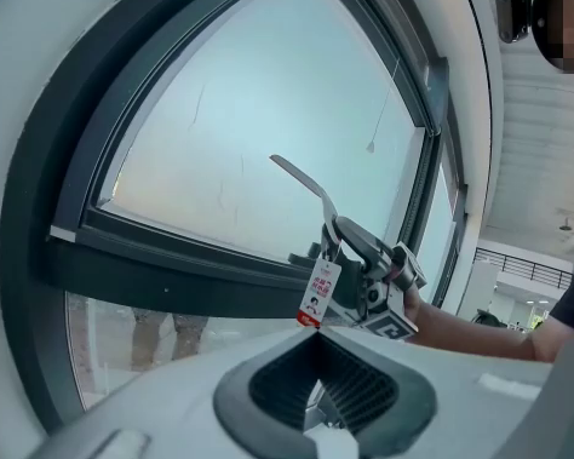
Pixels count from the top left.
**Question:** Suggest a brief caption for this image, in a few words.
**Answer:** Hand-held device beside a dark-framed window

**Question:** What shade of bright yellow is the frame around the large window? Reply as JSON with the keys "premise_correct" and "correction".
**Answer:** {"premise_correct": false, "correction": "The window frame is dark grey, not bright yellow."}

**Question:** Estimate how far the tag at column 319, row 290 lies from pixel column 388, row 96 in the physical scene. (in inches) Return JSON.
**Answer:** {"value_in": 27.0}

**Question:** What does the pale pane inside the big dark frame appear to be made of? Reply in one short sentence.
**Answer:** It looks like frosted or coated glass.

